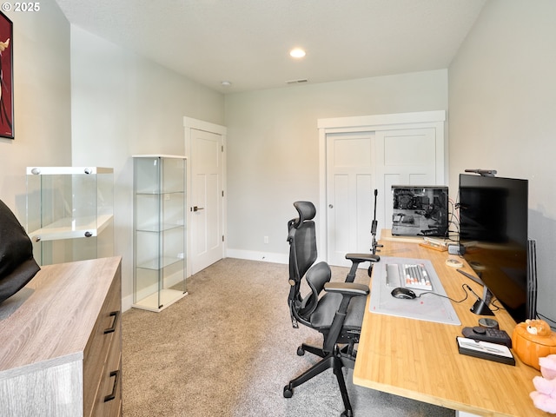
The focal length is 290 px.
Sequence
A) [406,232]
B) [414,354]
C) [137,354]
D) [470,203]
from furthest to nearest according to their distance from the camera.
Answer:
[406,232], [137,354], [470,203], [414,354]

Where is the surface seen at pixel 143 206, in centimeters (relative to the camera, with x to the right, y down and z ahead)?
(-145, -2, 316)

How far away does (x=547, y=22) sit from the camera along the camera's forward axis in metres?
1.41

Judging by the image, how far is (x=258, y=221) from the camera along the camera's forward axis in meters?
4.64

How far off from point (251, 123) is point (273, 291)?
258 centimetres

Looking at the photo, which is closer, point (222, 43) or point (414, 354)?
point (414, 354)

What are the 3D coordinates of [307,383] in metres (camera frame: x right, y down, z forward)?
(0.19, 1.15, 1.93)

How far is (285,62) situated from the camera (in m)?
3.37

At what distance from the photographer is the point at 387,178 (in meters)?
3.94

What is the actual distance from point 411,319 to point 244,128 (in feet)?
13.1

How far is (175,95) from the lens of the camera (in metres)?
3.65

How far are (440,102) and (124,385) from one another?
4244mm

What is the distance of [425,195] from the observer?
9.04 feet

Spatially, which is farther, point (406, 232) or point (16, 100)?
point (406, 232)

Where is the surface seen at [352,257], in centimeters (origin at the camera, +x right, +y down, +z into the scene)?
(52, 34, 203)

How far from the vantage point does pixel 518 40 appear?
1.70 meters

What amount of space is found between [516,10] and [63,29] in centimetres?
325

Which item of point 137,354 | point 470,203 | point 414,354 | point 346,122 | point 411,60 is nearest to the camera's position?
point 414,354

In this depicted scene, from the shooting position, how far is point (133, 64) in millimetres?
3066

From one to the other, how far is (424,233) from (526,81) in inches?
58.3

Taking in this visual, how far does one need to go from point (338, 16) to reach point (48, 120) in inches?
95.1

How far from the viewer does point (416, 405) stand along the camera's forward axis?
1729mm

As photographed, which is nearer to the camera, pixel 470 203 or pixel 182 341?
pixel 470 203
